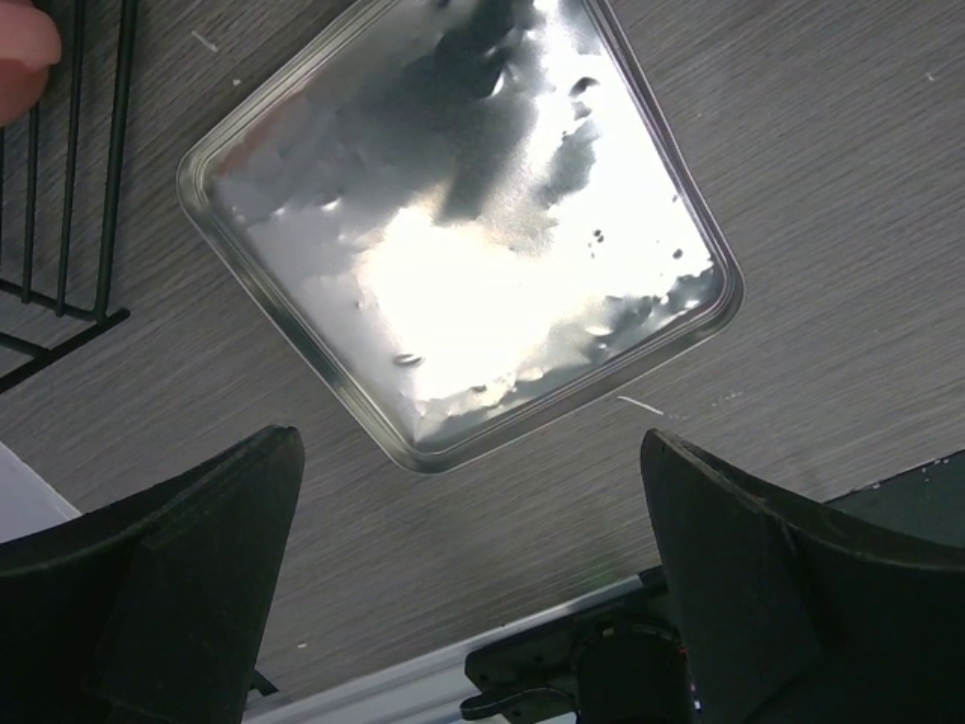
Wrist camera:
fingertip-to-silver tray at pixel <454, 199> lateral offset: 8 mm left
fingertip approach distance the silver tray at pixel <454, 199>: 132 mm
